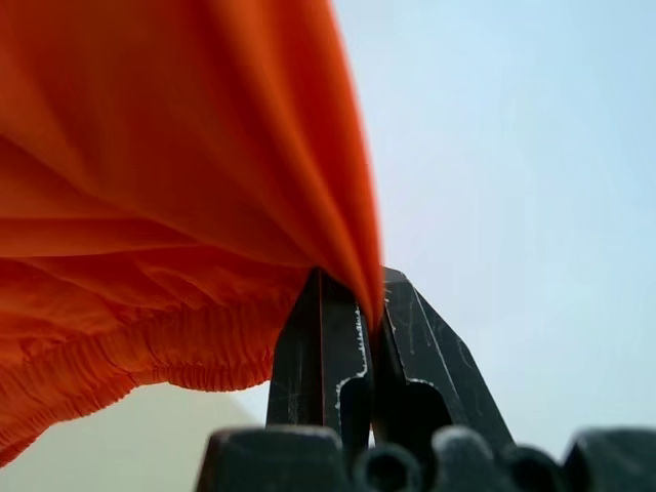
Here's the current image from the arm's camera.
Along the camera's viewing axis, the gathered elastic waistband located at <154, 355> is 4.9 in out.
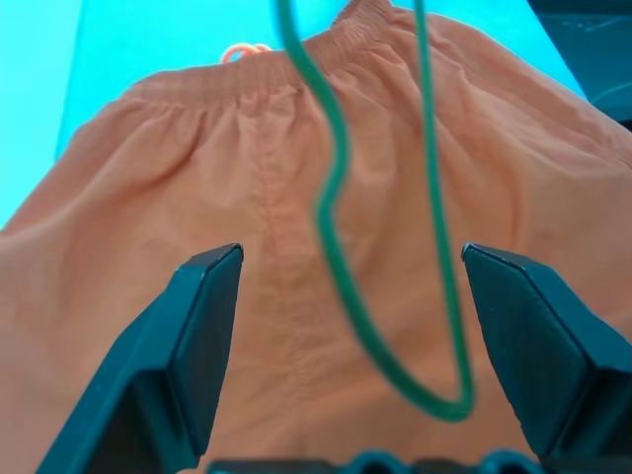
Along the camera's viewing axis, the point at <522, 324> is 3.1 in out.
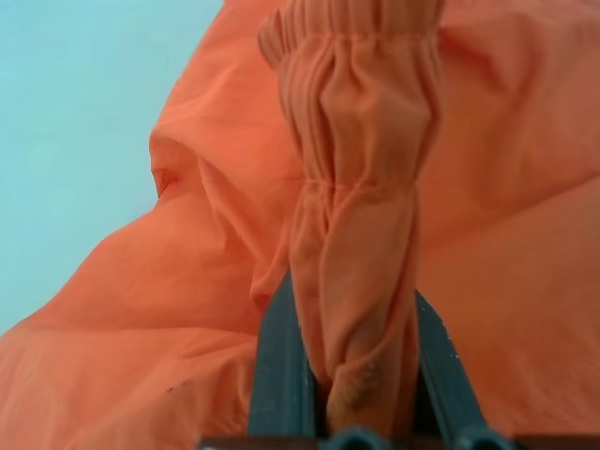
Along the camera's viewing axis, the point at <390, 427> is 2.5 in out.
